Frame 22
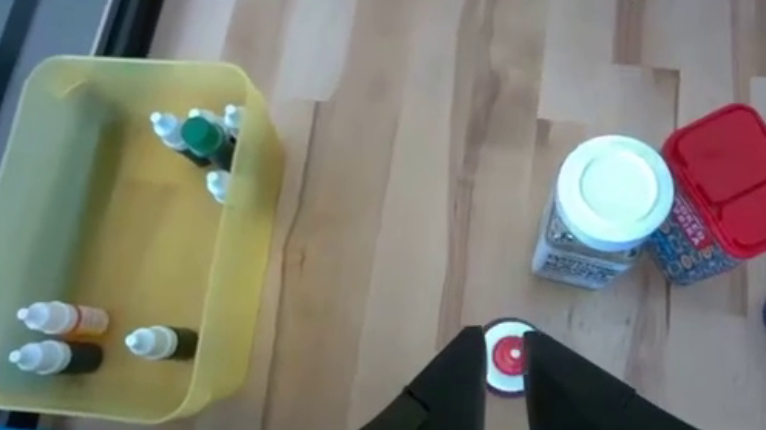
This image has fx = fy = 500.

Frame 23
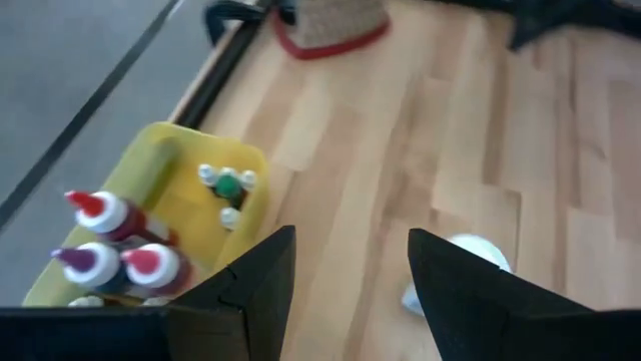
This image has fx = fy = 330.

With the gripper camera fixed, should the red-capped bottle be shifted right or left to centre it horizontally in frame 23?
right

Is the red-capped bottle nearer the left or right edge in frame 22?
right

